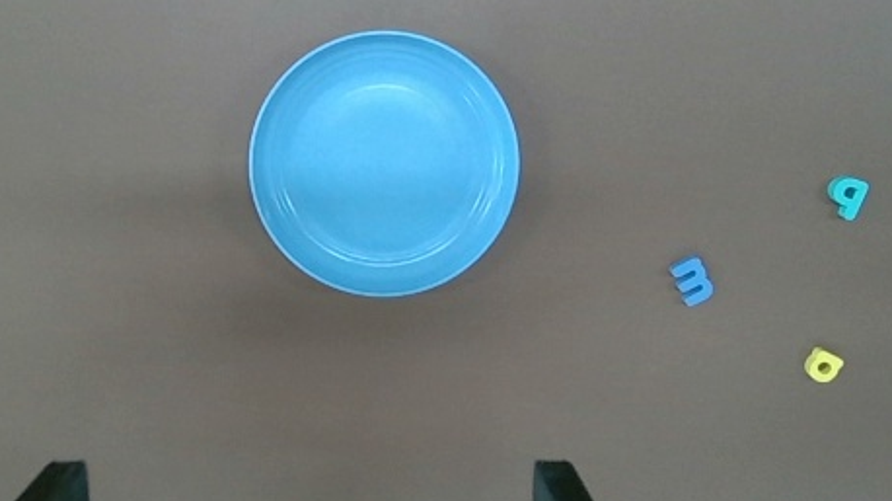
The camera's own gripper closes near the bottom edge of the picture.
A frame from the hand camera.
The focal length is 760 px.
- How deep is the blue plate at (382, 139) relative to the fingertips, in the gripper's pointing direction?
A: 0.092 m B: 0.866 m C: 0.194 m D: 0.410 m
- D: 0.410 m
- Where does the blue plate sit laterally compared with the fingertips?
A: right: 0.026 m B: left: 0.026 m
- A: right: 0.026 m
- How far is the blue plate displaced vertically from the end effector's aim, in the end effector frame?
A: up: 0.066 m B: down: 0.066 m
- A: up: 0.066 m
